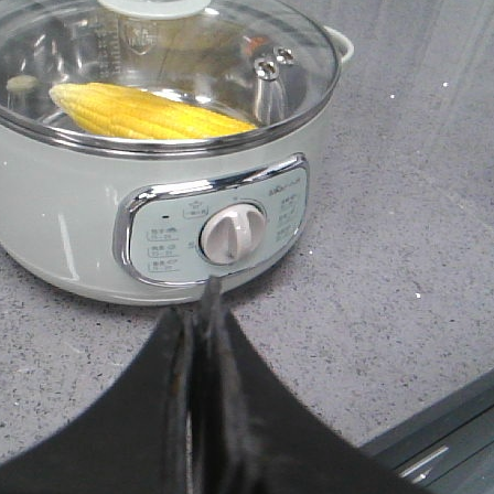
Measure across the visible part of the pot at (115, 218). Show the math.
Physical size ≈ 16.9 cm
Opposite edges: (119, 302), (123, 8)
Apparent size = sqrt((123 - 119)^2 + (302 - 8)^2) = 294 px
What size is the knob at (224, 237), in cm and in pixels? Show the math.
Physical size ≈ 4.0 cm
Opposite edges: (202, 249), (265, 217)
Apparent size = sqrt((265 - 202)^2 + (249 - 217)^2) = 71 px
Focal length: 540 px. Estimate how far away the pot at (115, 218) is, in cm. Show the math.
Distance from the camera = focal length * physical size / apparent size = 540 * 16.9 / 294 = 31.0 cm
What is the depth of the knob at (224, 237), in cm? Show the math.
Distance from the camera = focal length * physical size / apparent size = 540 * 4.0 / 71 = 30.4 cm
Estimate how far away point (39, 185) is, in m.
0.29
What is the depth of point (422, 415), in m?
0.32
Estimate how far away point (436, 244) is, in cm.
42.4
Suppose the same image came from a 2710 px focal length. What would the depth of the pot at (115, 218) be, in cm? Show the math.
Distance from the camera = focal length * physical size / apparent size = 2710 * 16.9 / 294 = 155.8 cm
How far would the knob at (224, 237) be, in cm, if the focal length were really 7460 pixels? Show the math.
Distance from the camera = focal length * physical size / apparent size = 7460 * 4.0 / 71 = 420.3 cm
